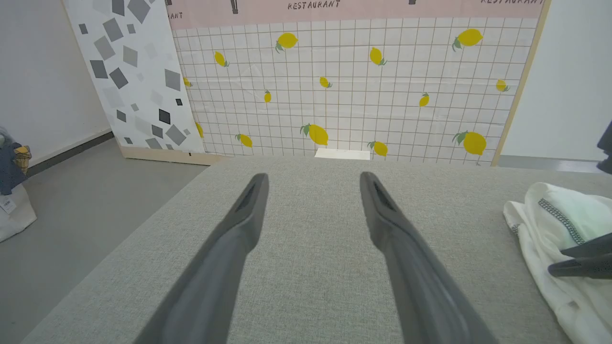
dist point column 462, row 202 to point column 224, row 66 (meters): 0.951
point column 262, row 112 depth estimate (meters): 1.022
point column 224, row 66 z-depth (meters): 0.958
point column 270, row 43 z distance from camera (meters): 0.876
Euclidean point column 270, row 43–point column 88, row 168 (meters): 1.293
closest between point column 125, row 72 and point column 462, row 202: point column 462, row 202
